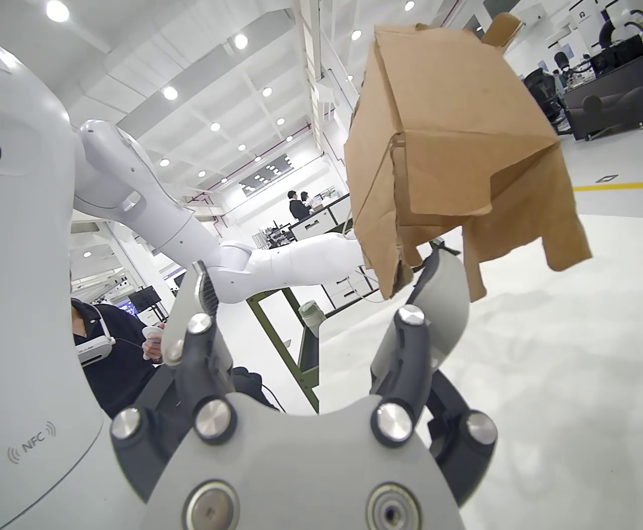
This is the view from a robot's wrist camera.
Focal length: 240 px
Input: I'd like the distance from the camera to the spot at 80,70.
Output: 294.5 cm
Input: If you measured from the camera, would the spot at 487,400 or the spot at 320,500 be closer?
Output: the spot at 320,500
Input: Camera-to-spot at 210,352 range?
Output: 7.6 cm
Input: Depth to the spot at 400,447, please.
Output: 5.3 cm
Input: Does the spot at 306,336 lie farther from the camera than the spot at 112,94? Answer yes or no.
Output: no
